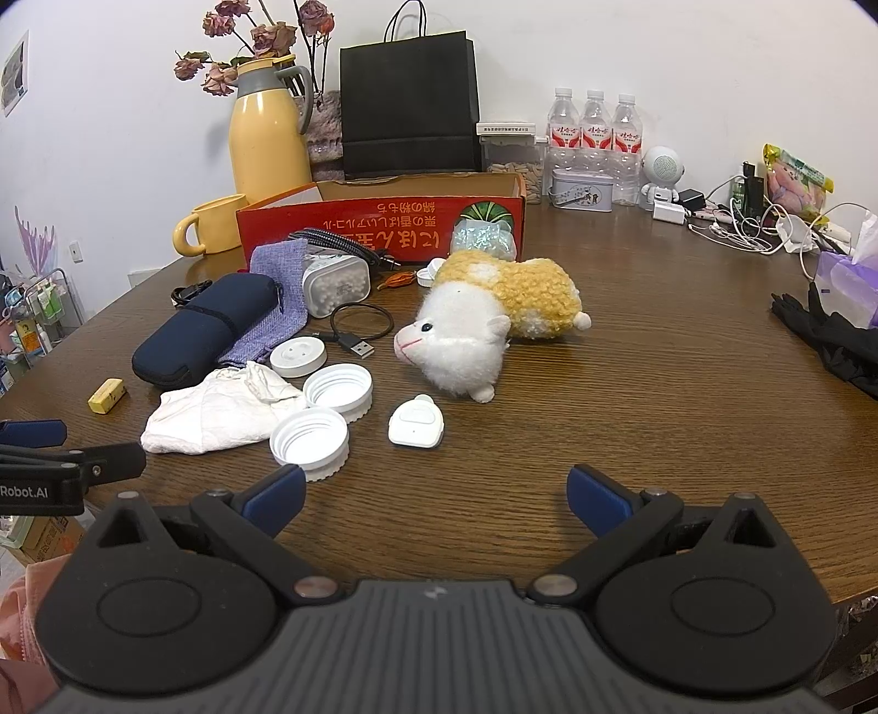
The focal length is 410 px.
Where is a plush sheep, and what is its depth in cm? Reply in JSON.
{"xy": [483, 324], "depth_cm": 22.6}
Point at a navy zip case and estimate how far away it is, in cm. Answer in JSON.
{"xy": [206, 330], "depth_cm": 27.8}
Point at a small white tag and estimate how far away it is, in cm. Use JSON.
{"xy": [416, 423], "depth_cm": 20.9}
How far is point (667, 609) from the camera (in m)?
0.045
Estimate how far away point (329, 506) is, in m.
0.182
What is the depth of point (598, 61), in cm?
58.6
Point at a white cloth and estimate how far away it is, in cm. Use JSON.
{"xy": [220, 407], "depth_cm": 22.7}
